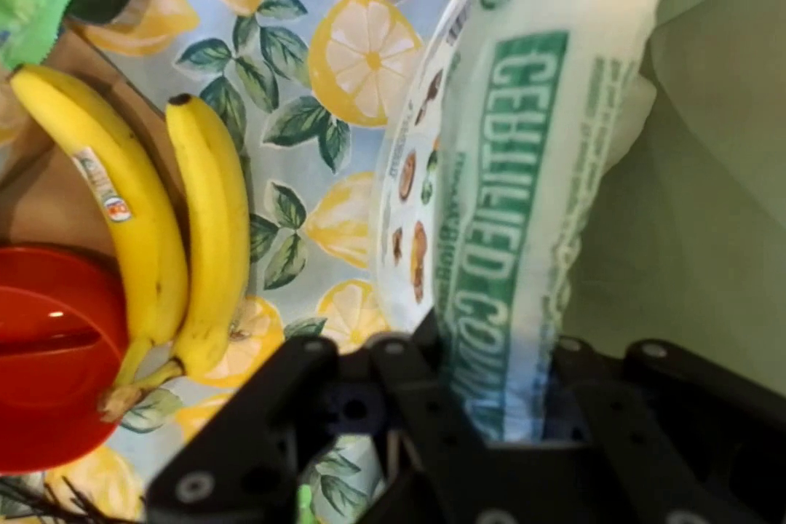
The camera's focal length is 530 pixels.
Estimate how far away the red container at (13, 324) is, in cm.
30.0
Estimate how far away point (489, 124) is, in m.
0.113
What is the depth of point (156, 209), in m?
0.306
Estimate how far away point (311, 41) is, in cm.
32.7
